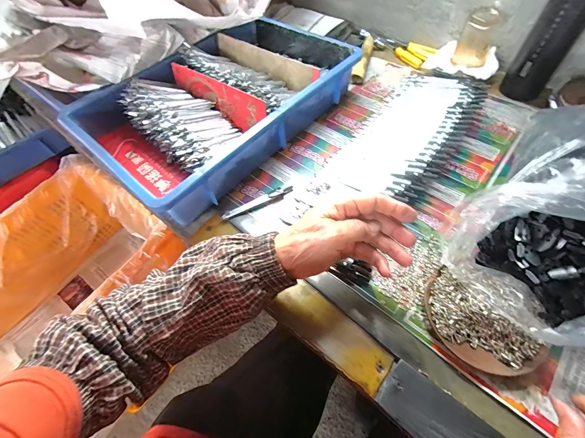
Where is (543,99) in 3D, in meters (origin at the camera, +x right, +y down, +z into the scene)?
(0.438, -0.209, 0.476)

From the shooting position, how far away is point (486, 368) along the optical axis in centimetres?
26.2

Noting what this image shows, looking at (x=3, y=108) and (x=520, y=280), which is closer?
(x=520, y=280)

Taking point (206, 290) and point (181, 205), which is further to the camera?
point (181, 205)

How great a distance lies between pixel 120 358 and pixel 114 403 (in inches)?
1.39

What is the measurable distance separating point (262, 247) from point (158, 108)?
1.048ft

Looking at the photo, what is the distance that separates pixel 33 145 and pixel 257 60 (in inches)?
24.12

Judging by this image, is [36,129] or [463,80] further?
[36,129]

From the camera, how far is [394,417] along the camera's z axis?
252 millimetres

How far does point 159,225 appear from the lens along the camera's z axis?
542 millimetres

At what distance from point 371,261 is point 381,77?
44.4 cm

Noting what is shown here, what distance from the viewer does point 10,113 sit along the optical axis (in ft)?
2.212

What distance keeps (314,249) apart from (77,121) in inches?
18.41

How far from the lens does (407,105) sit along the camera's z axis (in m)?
0.476

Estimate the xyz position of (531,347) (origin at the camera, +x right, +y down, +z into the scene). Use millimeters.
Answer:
(231, 125, 264)

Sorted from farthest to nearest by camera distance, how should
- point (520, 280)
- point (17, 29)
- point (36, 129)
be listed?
point (36, 129), point (17, 29), point (520, 280)

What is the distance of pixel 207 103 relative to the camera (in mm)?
467

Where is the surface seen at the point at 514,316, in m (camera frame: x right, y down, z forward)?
(0.217, 0.095, 0.267)

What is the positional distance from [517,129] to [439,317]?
368mm

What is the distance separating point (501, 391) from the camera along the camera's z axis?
259 mm

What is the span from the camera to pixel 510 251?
304mm

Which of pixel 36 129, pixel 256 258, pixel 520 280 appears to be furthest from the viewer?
pixel 36 129

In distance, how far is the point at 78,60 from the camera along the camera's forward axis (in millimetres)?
442
